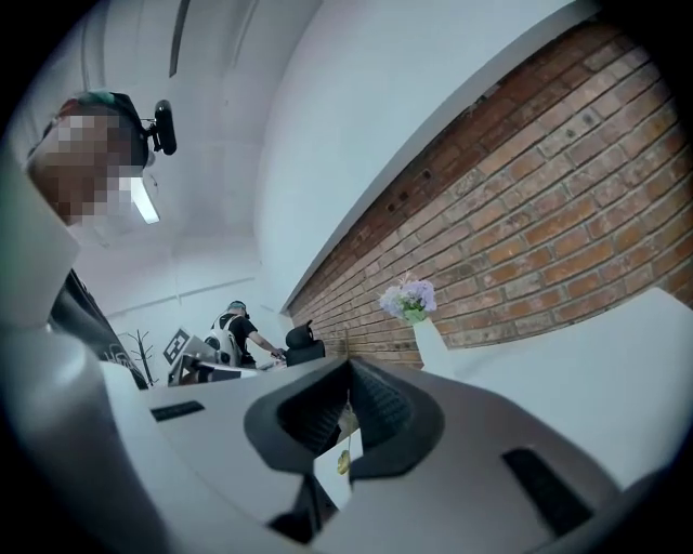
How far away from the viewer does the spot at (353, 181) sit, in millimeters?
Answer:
The depth is 591 millimeters.
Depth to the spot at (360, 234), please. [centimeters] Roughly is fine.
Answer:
84 centimeters or so.
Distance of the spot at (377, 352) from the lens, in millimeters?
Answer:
I'd estimate 941 millimeters.
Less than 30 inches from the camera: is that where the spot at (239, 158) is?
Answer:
No
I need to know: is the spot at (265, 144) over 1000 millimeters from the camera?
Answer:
Yes
